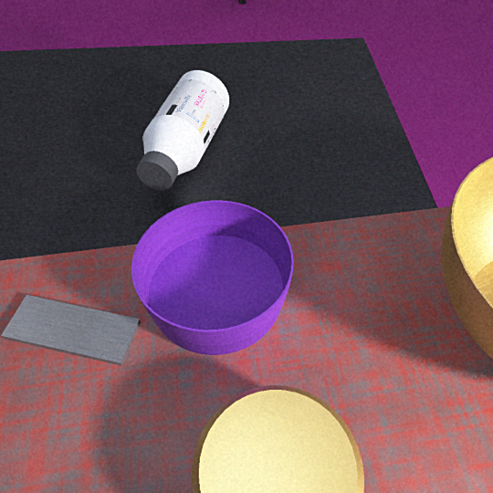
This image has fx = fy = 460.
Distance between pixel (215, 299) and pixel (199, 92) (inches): 7.3 inches
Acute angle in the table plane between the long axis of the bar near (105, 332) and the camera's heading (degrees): 76°
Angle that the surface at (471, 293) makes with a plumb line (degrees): 2°
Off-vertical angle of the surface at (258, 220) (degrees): 5°
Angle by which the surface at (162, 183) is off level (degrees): 90°
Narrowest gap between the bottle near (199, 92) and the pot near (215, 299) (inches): 1.8 inches
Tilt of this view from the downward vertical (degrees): 38°
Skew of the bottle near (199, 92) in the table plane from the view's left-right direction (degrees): 73°
